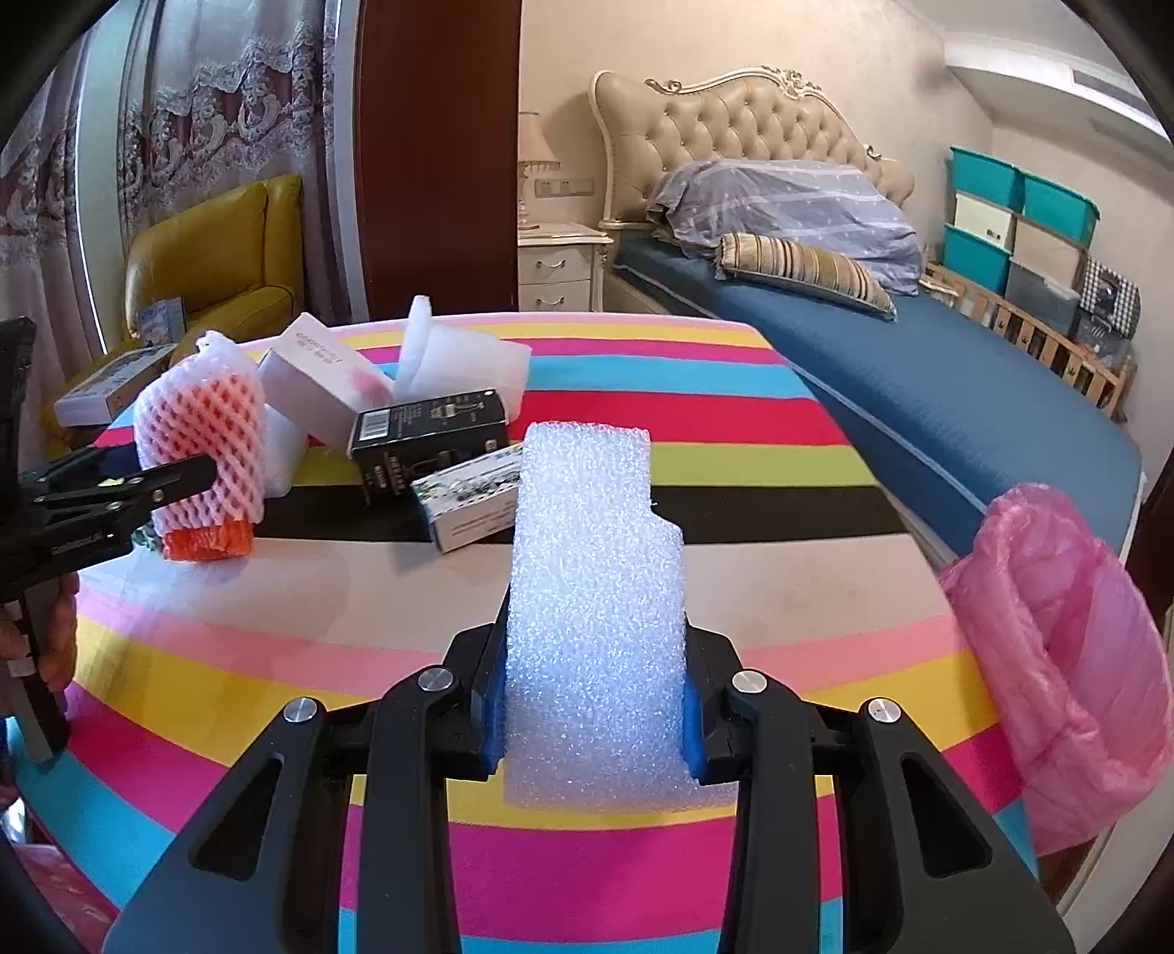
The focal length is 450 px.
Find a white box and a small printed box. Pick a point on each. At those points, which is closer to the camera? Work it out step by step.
White box: at (322, 374), depth ≈ 22.5 cm
Small printed box: at (469, 505), depth ≈ 19.8 cm
Comparison: 19.8 < 22.5
Closer to the camera: small printed box
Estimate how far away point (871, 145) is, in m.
1.676
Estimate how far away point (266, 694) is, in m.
0.139
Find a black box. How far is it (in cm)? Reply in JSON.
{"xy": [430, 439], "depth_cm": 21.6}
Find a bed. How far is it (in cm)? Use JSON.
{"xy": [916, 382], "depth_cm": 72.0}
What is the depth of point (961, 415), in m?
0.635
